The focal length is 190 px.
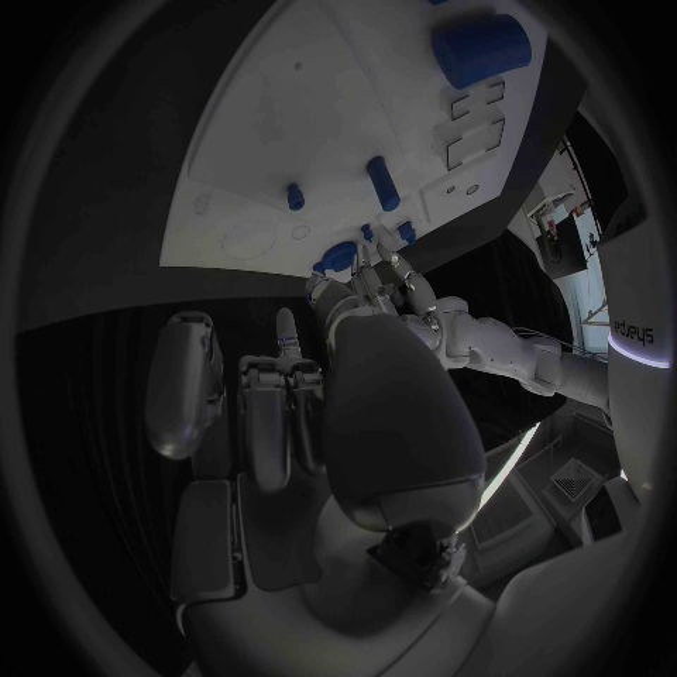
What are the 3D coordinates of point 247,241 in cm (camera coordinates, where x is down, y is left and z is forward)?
(-8.5, 9.5, 18.8)

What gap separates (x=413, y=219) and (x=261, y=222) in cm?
23.1

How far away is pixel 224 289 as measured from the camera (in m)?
0.27

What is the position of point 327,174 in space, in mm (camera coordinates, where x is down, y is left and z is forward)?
(-104, 4, 130)

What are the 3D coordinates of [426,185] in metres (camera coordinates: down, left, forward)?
(-0.154, -0.118, 0.194)

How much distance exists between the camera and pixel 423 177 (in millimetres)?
179

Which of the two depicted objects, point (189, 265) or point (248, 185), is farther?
point (189, 265)

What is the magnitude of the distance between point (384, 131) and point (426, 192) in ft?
0.42

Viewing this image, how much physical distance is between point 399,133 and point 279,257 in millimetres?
190

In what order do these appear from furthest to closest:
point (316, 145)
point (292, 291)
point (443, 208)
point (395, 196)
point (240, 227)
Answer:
point (292, 291), point (443, 208), point (240, 227), point (395, 196), point (316, 145)

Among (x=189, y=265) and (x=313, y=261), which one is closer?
(x=189, y=265)

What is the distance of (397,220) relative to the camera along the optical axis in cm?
25.7

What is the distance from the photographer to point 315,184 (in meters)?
0.14

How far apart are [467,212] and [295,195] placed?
362 millimetres

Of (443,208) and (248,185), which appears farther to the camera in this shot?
(443,208)

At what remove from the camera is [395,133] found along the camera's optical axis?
0.392 feet

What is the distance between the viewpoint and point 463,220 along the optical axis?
325mm

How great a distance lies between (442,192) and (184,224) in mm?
302

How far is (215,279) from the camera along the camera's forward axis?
0.746 ft

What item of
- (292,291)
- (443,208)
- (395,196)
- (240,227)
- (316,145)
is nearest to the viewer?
(316,145)

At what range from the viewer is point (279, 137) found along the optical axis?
8.9 centimetres

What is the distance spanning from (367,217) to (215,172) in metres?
0.19

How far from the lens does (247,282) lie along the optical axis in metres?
0.28
